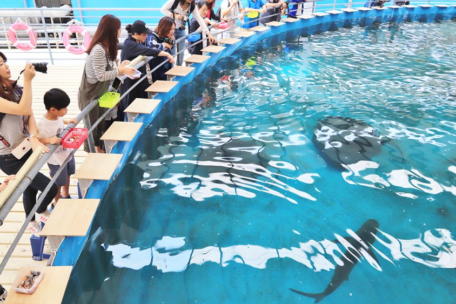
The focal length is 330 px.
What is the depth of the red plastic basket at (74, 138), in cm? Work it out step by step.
Opposite edges: (62, 138), (87, 138)
Real span ≈ 24.0 cm
Span in pixels = 87 - 62 = 25 px
Distance = focal length * real span / span in pixels = 330 * 24.0 / 25 = 316.8 cm
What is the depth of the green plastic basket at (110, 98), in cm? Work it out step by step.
Opposite edges: (98, 99), (120, 99)
Real span ≈ 27.5 cm
Span in pixels = 120 - 98 = 22 px
Distance = focal length * real span / span in pixels = 330 * 27.5 / 22 = 412.5 cm
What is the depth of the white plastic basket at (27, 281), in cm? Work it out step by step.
Opposite edges: (35, 265), (23, 294)
Real span ≈ 23.2 cm
Span in pixels = sqrt((35 - 23)^2 + (294 - 265)^2) = 31 px
Distance = focal length * real span / span in pixels = 330 * 23.2 / 31 = 247.0 cm
